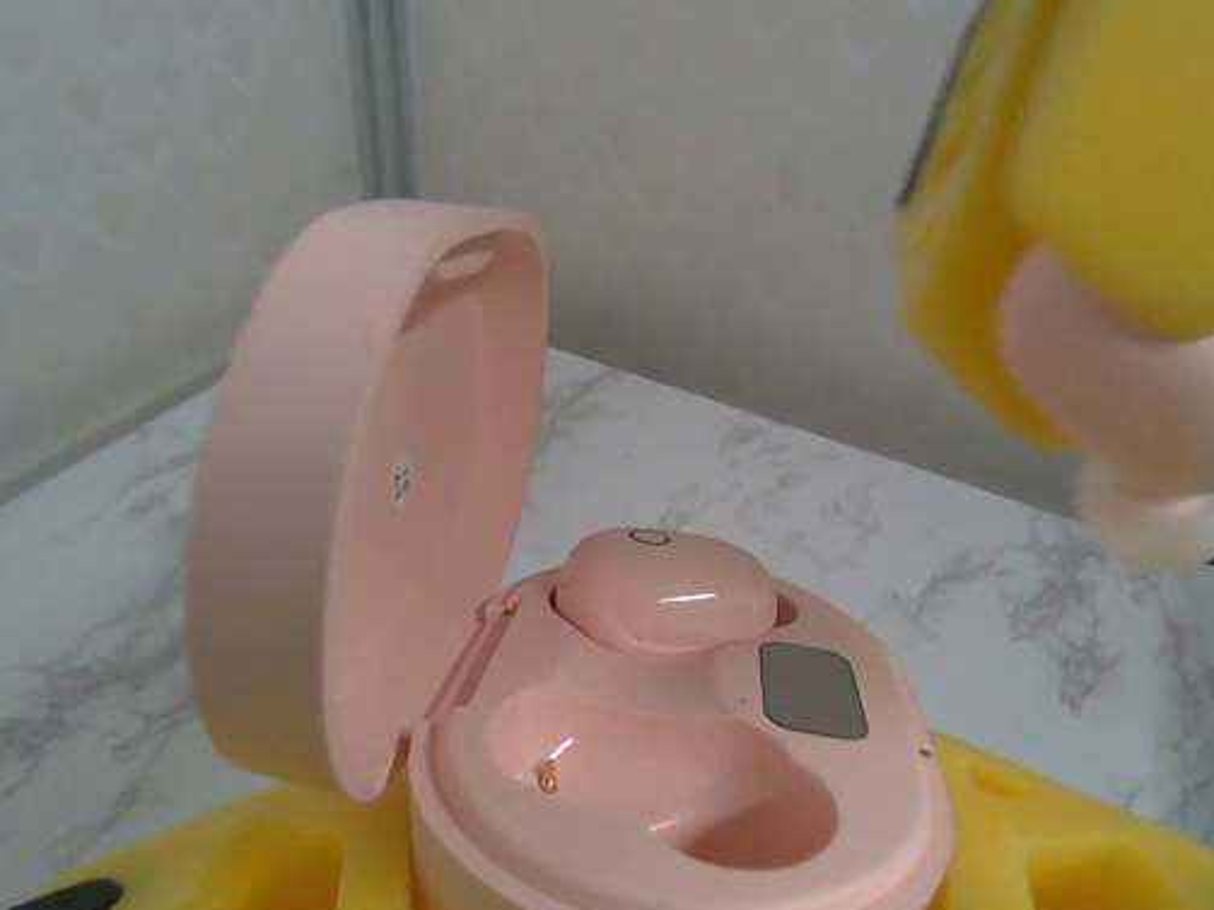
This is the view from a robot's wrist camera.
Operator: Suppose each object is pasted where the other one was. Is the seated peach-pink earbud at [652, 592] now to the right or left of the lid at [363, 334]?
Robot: left
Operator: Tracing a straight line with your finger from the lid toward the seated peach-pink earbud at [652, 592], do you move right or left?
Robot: right
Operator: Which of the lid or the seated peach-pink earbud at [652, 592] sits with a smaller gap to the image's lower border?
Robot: the seated peach-pink earbud
